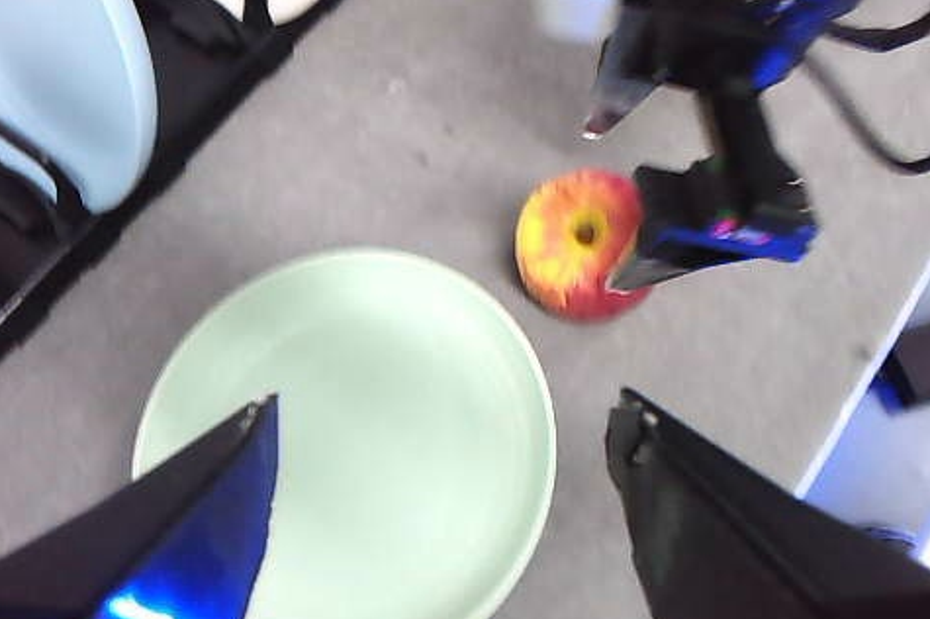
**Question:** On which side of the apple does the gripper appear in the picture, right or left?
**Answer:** left

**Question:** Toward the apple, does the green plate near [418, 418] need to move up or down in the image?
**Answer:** up

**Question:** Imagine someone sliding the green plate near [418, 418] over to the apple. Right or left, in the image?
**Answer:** right

